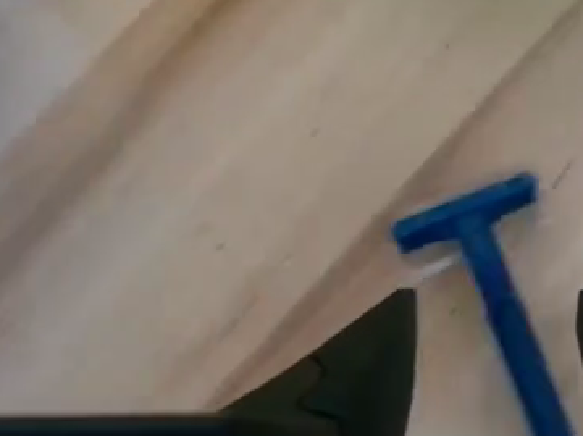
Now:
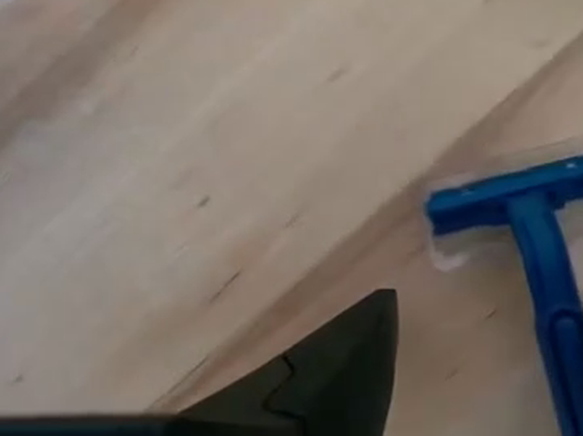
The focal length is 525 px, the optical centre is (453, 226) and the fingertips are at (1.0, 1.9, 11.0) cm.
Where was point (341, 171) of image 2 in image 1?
[323, 211]
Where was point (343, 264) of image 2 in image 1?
[333, 284]
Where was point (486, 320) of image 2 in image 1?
[448, 317]
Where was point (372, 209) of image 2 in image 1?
[350, 238]
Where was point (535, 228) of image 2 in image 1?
[478, 240]
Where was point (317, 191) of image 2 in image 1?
[306, 228]
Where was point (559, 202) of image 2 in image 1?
[495, 217]
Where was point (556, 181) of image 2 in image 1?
[488, 203]
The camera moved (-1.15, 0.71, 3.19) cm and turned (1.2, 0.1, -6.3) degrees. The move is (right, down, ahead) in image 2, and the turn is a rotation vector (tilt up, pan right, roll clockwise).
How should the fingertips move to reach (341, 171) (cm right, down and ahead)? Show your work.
In image 1: (323, 211)
Lens distortion: small
Corrected for the turn = (323, 211) rotated by (-1.2, -0.1, 6.3) degrees = (324, 208)
Parallax in y = 208 - 171 = 37 px
Pixels from centre = 208 - 226 = -18 px
Depth = (focal length * move down - pixels from centre * move ahead) / parallax = (525 * 0.71 - (-18) * 3.19) / 37 = (372.75 - (-57.42)) / 37 = 430.17 / 37 = 11.6 cm
Right of the camera = (x - centre x) * depth / focal length = (341 - 453) * 11.6 / 525 = -2.5 cm
Down from the camera = (y - centre y) * depth / focal length = (171 - 226) * 11.6 / 525 = -1.2 cm
Offset = (right, down, depth) - fingertips = (-2.5, -1.2, 11.6) - (1.0, 1.9, 11.0) = (-3.5, -3.1, 0.6) cm
Would closing now pinch that exact spot? no
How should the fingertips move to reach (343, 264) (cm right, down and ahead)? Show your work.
In image 1: (333, 284)
Lens distortion: small
Corrected for the turn = (333, 284) rotated by (-1.2, -0.1, 6.3) degrees = (326, 282)
Parallax in y = 282 - 264 = 18 px
Pixels from centre = 282 - 226 = 56 px
Depth = (focal length * move down - pixels from centre * move ahead) / parallax = (525 * 0.71 - 56 * 3.19) / 18 = (372.75 - 178.64) / 18 = 194.11 / 18 = 10.8 cm
Right of the camera = (x - centre x) * depth / focal length = (343 - 453) * 10.8 / 525 = -2.3 cm
Down from the camera = (y - centre y) * depth / focal length = (264 - 226) * 10.8 / 525 = 0.8 cm
Offset = (right, down, depth) - fingertips = (-2.3, 0.8, 10.8) - (1.0, 1.9, 11.0) = (-3.3, -1.1, -0.2) cm
Would closing now pinch that exact spot? maybe
